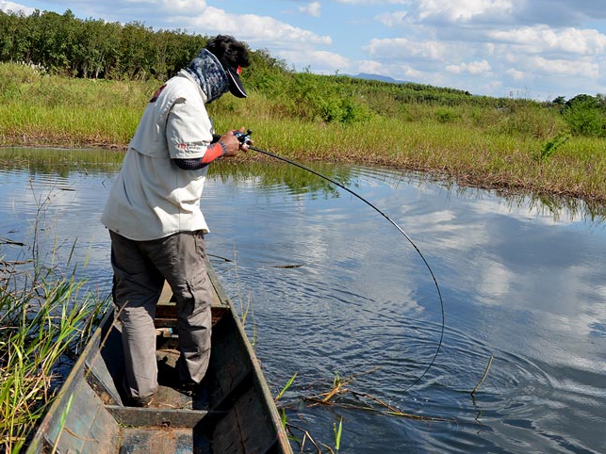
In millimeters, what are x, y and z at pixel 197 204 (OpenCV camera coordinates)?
(-545, -114, 3954)

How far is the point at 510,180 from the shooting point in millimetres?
15016

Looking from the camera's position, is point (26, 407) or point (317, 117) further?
point (317, 117)

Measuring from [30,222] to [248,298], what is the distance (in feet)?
10.6

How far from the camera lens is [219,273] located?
7.59 meters

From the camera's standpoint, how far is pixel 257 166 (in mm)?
17355

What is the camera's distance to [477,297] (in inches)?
295

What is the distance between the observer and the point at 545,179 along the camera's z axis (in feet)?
48.6

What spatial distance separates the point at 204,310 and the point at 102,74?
40806mm

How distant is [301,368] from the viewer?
17.6 ft

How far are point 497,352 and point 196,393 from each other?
2.62m

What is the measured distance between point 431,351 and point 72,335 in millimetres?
2666

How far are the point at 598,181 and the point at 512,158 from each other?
231cm

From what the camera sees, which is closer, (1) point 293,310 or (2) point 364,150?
(1) point 293,310

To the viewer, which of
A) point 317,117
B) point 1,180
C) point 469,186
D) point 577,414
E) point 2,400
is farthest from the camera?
point 317,117

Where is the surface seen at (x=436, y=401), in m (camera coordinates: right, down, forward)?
(0.86, 1.13, 5.04)

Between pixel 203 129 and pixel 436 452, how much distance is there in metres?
2.20

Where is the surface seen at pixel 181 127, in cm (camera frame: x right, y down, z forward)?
(-58, -48, 368)

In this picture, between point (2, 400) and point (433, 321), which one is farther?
point (433, 321)

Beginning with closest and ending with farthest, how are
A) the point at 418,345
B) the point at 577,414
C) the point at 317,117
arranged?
the point at 577,414 → the point at 418,345 → the point at 317,117

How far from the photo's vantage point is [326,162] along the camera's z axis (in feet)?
55.4

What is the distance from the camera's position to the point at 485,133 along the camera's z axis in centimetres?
2139

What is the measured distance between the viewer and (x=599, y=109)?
23555 mm
